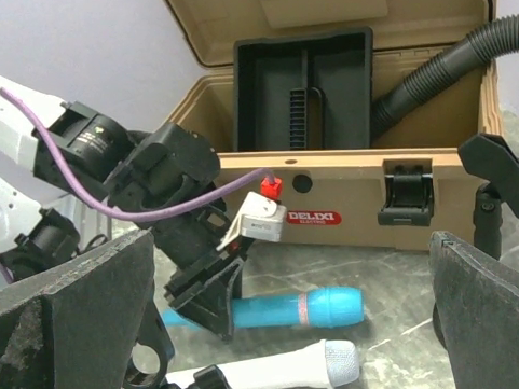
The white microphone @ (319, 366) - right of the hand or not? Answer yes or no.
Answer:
Yes
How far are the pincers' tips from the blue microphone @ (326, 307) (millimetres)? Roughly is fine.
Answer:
400 millimetres
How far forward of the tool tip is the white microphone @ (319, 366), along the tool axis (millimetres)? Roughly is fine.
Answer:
79 millimetres
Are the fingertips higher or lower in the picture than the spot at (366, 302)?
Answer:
Higher
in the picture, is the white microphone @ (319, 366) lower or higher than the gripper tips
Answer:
Lower
